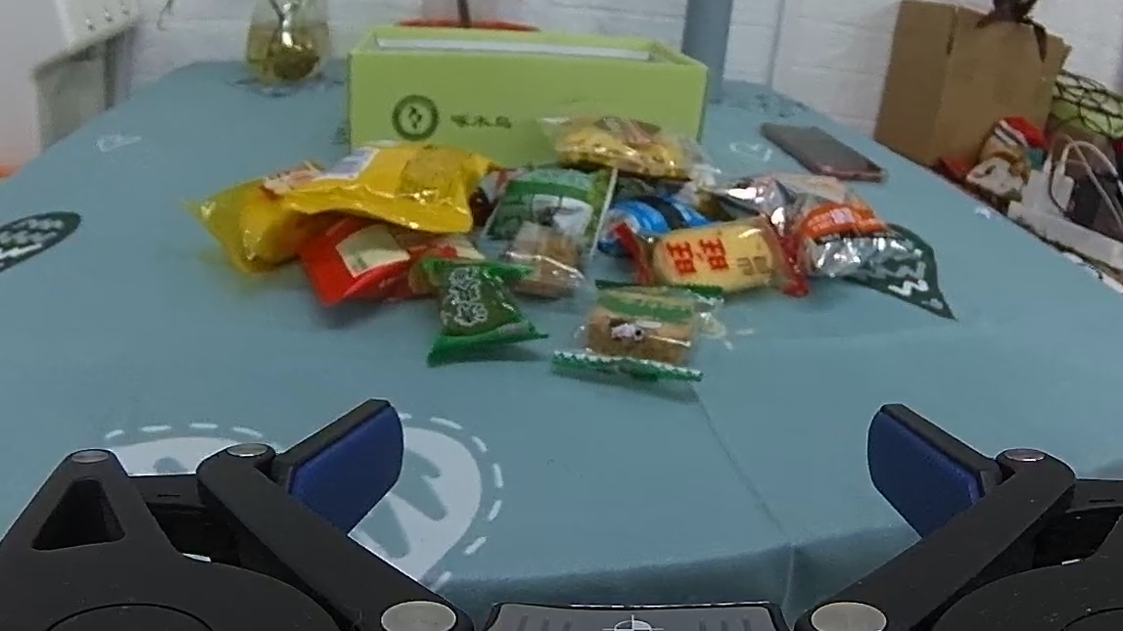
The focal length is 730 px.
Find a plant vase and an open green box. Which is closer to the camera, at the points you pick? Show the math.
Plant vase: at (289, 35), depth ≈ 77.8 cm
Open green box: at (529, 94), depth ≈ 54.2 cm
Comparison: 54.2 < 77.8
Closer: open green box
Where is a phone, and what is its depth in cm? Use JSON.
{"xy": [821, 153], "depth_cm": 70.7}
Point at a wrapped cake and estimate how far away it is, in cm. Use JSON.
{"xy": [640, 334], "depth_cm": 32.0}
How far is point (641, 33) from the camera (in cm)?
103.7
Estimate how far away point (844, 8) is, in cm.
109.9
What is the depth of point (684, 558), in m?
0.23
